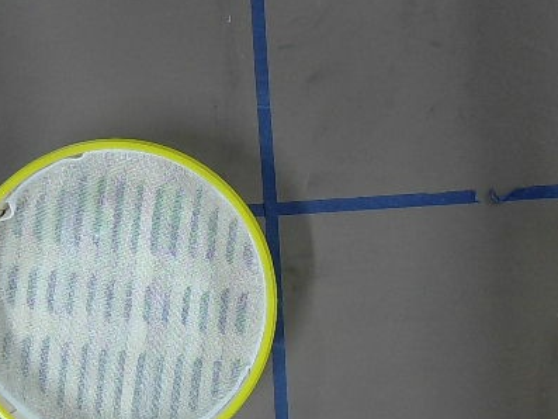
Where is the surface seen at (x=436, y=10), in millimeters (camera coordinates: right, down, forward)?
(117, -148, 495)

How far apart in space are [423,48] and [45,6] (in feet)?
0.93

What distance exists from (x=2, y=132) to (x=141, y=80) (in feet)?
0.37

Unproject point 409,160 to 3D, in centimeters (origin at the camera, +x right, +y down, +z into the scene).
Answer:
(9.8, -3.6, 49.7)

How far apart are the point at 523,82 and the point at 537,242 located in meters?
0.12

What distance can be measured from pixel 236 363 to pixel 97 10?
0.924ft

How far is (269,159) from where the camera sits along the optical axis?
1.612 ft

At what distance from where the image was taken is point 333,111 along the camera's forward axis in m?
0.49

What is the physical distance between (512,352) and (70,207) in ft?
1.14

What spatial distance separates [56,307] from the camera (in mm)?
464

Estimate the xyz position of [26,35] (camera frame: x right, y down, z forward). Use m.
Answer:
(-0.190, -0.131, 0.480)

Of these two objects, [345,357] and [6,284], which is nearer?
[6,284]

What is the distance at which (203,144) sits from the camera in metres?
0.49

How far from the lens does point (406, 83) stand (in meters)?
0.49

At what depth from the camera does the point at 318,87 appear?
49.2 centimetres

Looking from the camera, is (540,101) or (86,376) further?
(540,101)

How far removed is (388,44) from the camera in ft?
1.62

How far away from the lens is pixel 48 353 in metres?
0.46

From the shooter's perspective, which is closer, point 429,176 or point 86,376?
point 86,376

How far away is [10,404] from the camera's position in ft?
1.45

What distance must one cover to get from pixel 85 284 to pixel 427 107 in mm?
286
